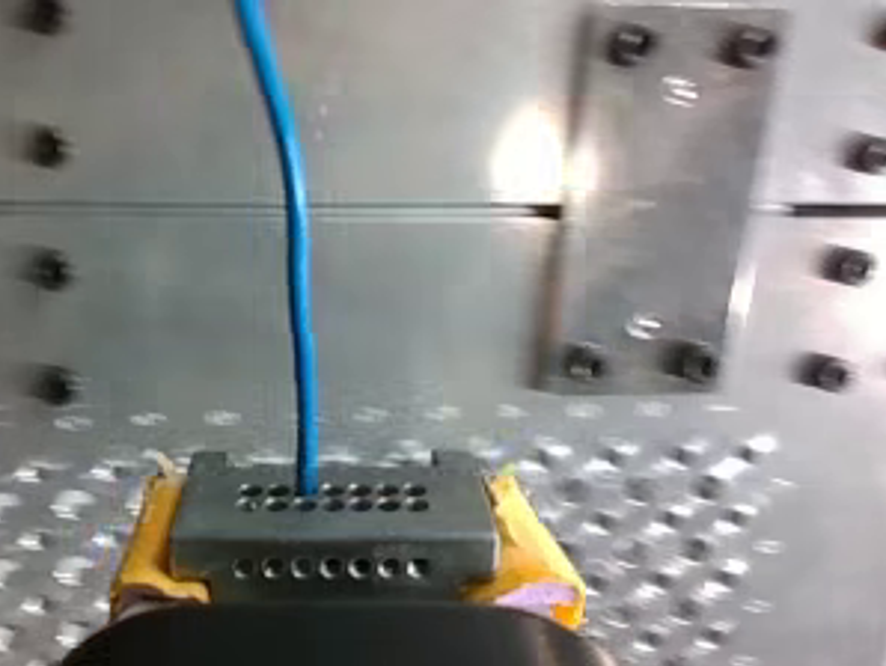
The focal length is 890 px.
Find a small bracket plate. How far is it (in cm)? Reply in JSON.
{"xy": [682, 60], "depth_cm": 21.9}
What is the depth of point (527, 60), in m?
0.221
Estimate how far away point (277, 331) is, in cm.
23.5
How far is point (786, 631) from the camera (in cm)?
27.6
